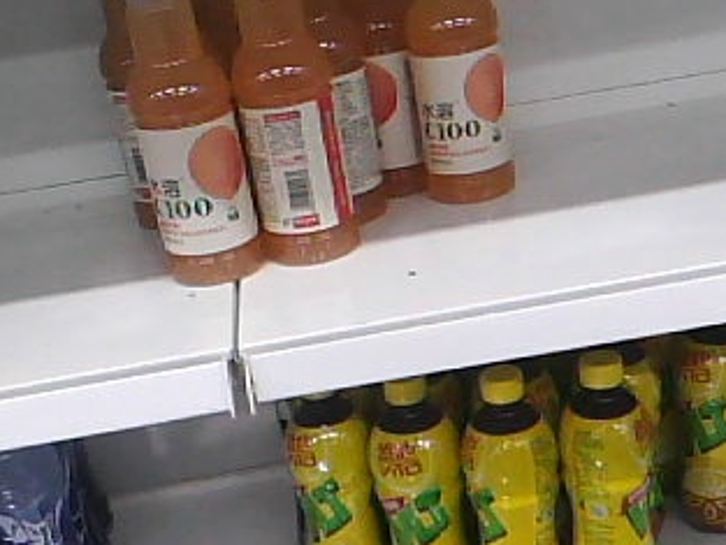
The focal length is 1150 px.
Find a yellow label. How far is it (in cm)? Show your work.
Pixel: (416, 469)
Endpoints: (385, 519), (461, 510)
Apparent size = sqrt((461 - 385)^2 + (519 - 510)^2) = 77 px
Physical size ≈ 5.5 cm
Depth = focal length * physical size / apparent size = 1150 * 5.5 / 77 = 82.1 cm
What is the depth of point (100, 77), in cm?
91.0
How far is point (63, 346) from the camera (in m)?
0.697
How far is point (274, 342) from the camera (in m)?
0.661
